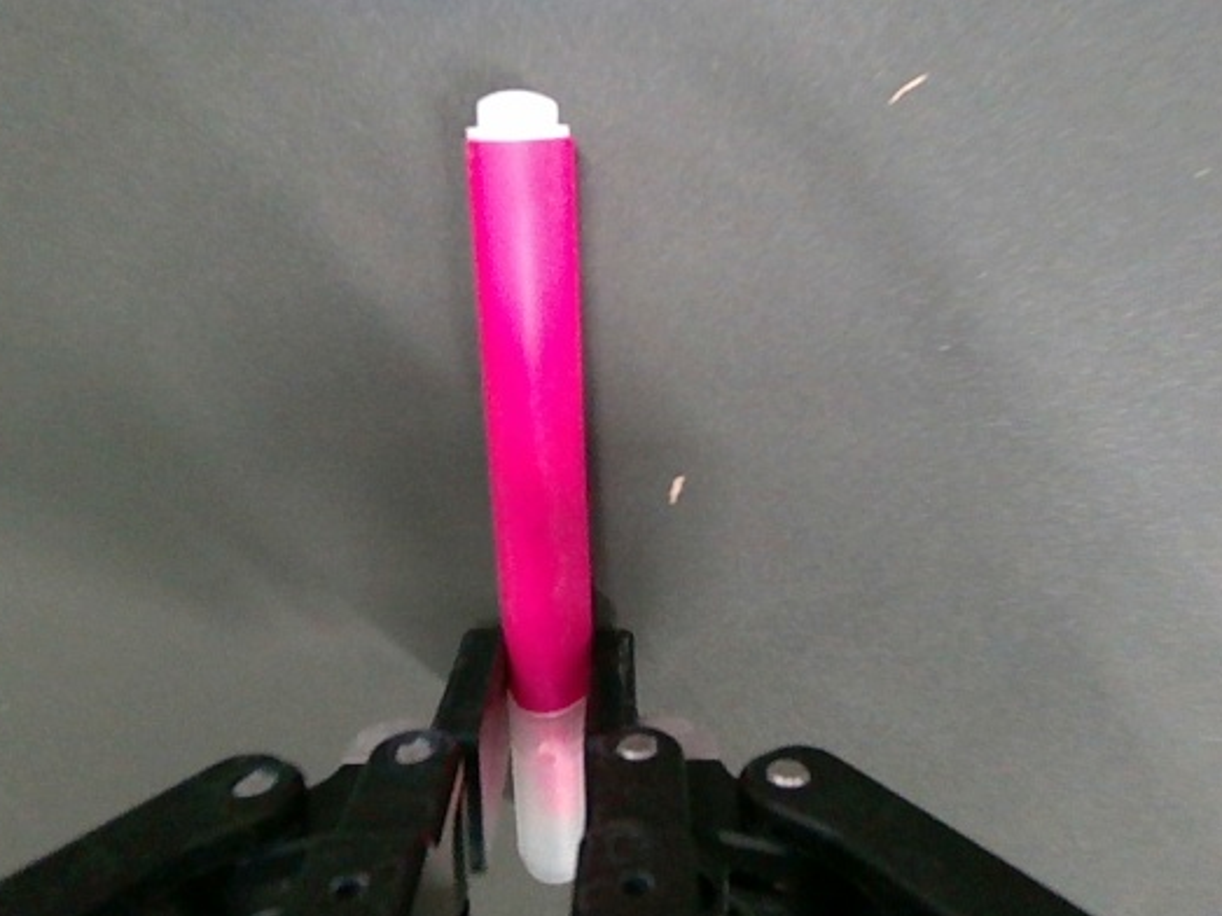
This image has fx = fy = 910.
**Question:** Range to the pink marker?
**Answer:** Approximately 0.14 m.

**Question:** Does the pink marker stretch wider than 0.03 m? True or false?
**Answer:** False

